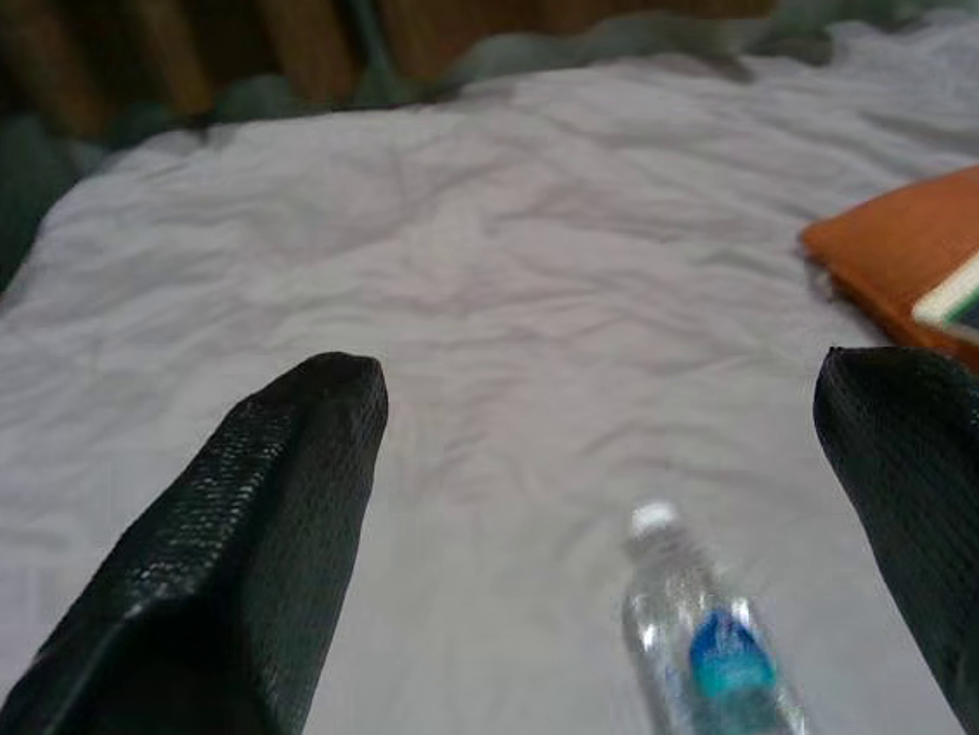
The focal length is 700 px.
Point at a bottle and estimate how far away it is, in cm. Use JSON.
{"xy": [711, 678], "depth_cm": 31.5}
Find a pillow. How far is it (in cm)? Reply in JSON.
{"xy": [888, 250], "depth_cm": 51.7}
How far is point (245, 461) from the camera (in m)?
0.07
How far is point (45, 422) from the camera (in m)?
0.52
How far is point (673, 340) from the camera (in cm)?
54.8
